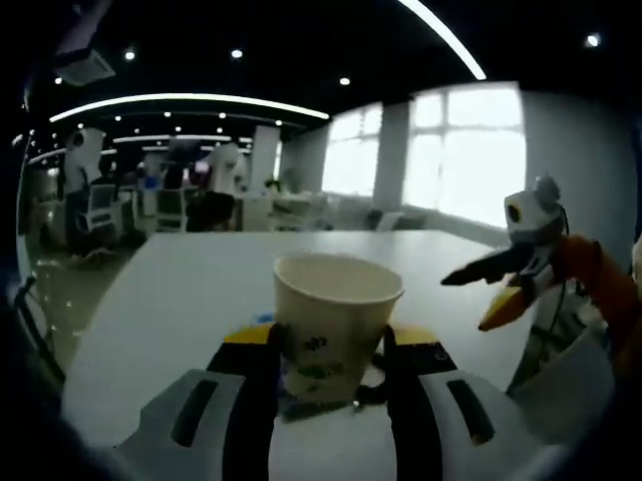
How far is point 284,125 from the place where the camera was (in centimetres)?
548.1

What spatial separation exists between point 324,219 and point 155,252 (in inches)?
90.52

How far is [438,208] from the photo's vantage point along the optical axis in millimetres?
2439

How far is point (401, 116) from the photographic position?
2765 millimetres

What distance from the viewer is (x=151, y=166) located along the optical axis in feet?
11.60

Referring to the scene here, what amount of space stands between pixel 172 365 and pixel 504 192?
8.708 ft

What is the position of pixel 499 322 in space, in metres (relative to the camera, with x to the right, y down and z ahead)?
(0.133, 0.068, 0.116)

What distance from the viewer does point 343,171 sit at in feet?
13.63

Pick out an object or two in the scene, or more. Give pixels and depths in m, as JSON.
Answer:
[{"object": "white paper cup", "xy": [336, 313], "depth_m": 0.081}, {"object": "white table", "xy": [171, 291], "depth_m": 0.419}]

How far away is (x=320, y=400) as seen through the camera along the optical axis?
0.09 metres

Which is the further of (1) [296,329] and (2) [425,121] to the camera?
(2) [425,121]

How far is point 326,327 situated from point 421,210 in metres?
2.86

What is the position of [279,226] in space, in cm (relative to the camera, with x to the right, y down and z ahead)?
(-79.2, -12.5, 331.5)

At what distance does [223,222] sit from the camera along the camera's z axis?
99.37 inches

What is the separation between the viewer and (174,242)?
0.76 meters

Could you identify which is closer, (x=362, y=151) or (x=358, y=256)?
(x=358, y=256)

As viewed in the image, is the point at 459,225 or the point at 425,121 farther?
the point at 425,121

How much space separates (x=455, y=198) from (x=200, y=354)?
269.4 centimetres
